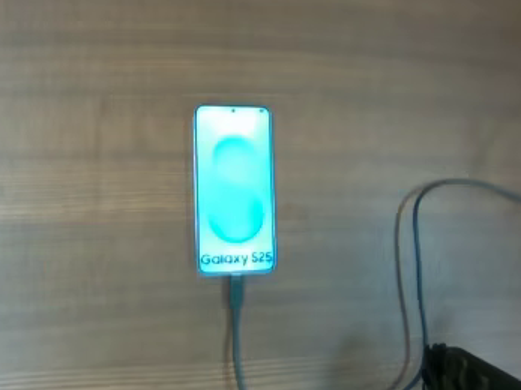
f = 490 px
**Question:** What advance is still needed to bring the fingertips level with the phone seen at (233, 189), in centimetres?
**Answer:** 31.4 cm

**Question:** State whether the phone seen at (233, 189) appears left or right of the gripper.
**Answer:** right

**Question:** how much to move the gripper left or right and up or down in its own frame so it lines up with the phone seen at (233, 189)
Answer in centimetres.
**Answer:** 2.3 cm right; 11.0 cm down

